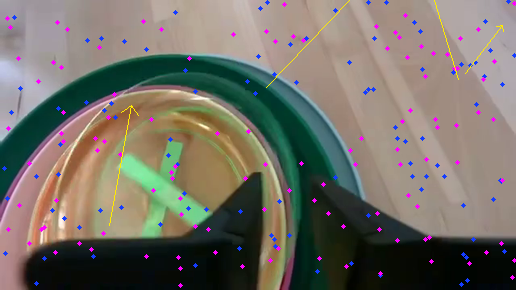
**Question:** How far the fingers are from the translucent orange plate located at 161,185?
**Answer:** about 9.9 cm

